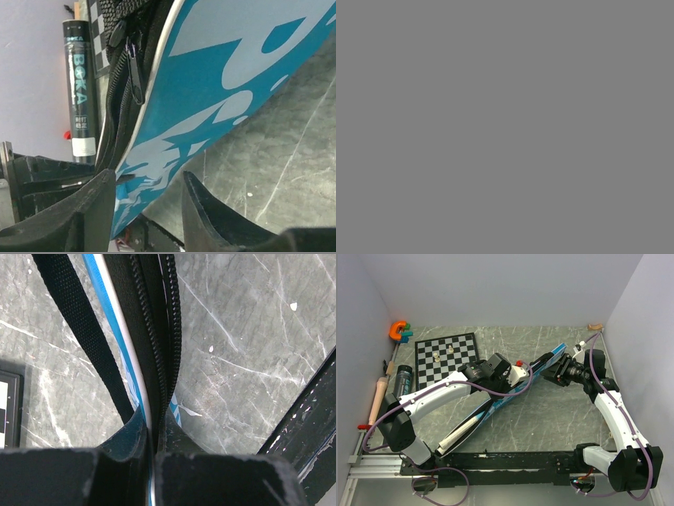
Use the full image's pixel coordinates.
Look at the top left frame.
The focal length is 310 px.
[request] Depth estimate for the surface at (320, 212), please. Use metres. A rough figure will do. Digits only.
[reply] 0.31
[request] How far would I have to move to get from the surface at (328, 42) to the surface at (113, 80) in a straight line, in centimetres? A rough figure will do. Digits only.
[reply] 24
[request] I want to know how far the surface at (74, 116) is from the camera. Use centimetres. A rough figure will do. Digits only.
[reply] 72
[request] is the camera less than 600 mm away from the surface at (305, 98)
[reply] yep
